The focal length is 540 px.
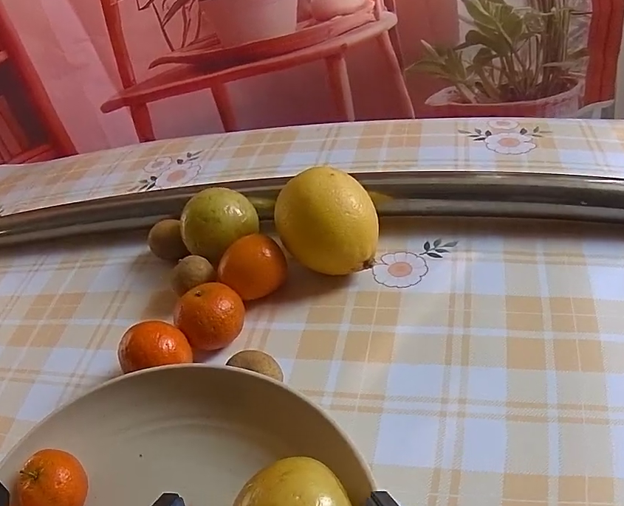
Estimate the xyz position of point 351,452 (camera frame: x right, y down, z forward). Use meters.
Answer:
(0.015, 0.074, 0.196)

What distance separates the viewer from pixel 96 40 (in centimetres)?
70.3

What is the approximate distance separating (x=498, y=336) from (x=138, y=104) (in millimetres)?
680

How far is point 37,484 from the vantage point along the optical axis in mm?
204

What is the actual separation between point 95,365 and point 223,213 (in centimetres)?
11.6

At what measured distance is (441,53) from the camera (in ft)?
2.885

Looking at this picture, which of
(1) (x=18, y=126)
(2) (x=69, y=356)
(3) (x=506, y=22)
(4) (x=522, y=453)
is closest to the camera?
(4) (x=522, y=453)

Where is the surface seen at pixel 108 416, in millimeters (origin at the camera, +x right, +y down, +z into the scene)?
(-99, 77, 247)

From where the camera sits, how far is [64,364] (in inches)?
12.08

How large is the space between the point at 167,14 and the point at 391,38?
1.131 ft

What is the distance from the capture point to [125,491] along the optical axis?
0.745 feet

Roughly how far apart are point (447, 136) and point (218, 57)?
46.7cm

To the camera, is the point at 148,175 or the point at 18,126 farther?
the point at 18,126

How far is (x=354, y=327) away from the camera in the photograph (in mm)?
284

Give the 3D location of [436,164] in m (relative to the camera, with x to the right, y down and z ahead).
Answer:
(0.089, -0.066, 0.389)

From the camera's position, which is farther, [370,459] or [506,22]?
[506,22]

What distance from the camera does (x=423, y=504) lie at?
20.2 cm

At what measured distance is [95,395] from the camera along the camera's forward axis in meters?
0.247

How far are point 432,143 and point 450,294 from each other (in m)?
0.167

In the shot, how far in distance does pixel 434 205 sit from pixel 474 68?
689 mm

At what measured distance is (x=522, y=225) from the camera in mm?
320

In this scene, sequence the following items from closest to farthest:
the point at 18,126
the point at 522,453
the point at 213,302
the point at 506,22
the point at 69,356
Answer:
the point at 522,453, the point at 213,302, the point at 69,356, the point at 18,126, the point at 506,22

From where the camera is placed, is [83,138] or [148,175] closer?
[148,175]
